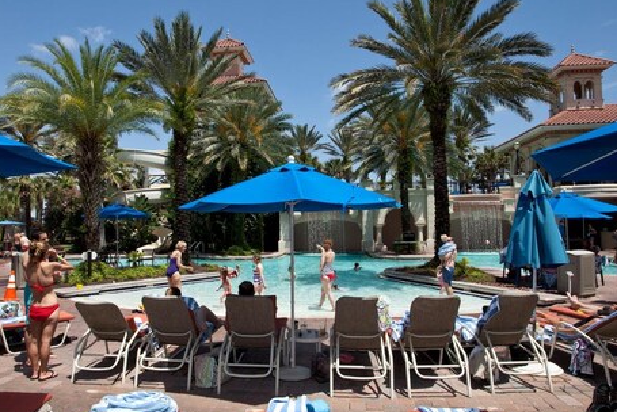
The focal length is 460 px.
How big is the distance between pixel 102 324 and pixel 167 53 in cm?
1481

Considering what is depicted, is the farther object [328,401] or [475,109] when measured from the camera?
[475,109]

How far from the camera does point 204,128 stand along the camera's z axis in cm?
2764

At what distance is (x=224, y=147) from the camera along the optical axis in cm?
2658

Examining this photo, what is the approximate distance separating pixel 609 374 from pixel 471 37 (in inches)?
496

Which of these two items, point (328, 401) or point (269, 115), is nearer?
point (328, 401)

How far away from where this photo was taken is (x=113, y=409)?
3.32m

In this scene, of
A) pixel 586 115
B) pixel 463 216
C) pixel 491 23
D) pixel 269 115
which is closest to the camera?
pixel 491 23

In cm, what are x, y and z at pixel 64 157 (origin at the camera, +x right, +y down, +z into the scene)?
(-1455, -287, 2649)

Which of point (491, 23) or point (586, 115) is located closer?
point (491, 23)

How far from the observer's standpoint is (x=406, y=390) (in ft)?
17.2

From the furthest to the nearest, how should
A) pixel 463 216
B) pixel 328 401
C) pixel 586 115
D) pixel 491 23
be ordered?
pixel 586 115, pixel 463 216, pixel 491 23, pixel 328 401

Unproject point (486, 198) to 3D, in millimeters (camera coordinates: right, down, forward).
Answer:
(12055, -478, 32497)

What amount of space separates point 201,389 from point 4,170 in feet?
10.5

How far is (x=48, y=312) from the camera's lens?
555 cm

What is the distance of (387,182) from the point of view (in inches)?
1347

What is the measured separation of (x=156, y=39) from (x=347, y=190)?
15.2 meters

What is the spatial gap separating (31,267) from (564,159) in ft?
20.2

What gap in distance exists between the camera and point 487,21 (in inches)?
606

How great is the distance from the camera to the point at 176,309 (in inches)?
211

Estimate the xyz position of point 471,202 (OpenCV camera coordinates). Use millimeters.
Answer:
(10994, -201, 32284)

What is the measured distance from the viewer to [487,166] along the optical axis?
184ft

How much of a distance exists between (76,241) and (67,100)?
64.9ft
